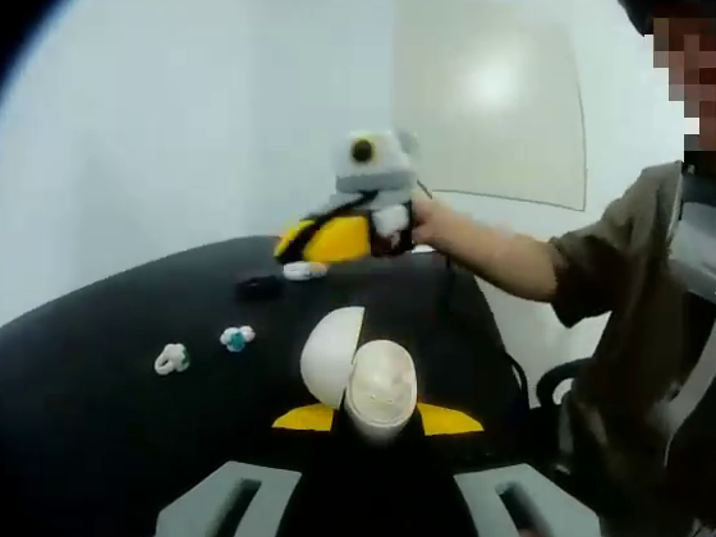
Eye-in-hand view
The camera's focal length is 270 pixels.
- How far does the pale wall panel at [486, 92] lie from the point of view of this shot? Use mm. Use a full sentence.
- The camera is separated from the pale wall panel at [486, 92] by 573 mm.
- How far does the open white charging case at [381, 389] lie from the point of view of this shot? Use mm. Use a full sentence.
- The camera is separated from the open white charging case at [381, 389] by 95 mm.
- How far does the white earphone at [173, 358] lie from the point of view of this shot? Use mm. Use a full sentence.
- The camera is separated from the white earphone at [173, 358] by 145 mm.
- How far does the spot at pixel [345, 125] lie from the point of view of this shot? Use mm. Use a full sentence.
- The camera is separated from the spot at pixel [345, 125] by 696 mm.
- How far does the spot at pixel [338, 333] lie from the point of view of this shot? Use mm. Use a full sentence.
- The camera is separated from the spot at pixel [338, 333] by 104 mm.
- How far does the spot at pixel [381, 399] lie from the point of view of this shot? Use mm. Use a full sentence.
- The camera is separated from the spot at pixel [381, 399] by 91 mm.
